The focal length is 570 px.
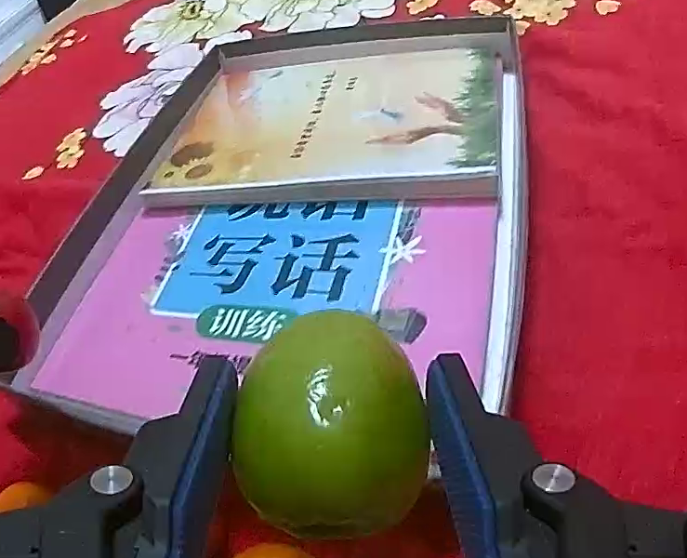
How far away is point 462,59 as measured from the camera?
34.5 cm

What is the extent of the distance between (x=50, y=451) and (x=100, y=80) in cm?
36.0

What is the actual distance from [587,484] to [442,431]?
32 millimetres

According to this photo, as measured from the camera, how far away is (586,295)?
0.218m

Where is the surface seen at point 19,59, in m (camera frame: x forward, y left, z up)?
(0.631, 0.435, 0.284)

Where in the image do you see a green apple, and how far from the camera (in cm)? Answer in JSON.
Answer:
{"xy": [331, 423], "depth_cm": 10.4}

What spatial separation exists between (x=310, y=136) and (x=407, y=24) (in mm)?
114

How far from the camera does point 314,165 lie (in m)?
0.302

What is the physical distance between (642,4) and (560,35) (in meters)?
0.075

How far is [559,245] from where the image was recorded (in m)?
0.238

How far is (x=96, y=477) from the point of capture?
0.256ft

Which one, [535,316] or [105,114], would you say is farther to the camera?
[105,114]

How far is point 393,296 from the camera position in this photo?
0.245 meters

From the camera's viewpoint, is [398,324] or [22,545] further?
[398,324]

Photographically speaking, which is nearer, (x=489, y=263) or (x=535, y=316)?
(x=535, y=316)

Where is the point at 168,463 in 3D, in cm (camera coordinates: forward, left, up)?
(8.5, 2.8, -3.0)

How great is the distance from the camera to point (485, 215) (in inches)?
10.33

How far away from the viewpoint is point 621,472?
0.167 meters
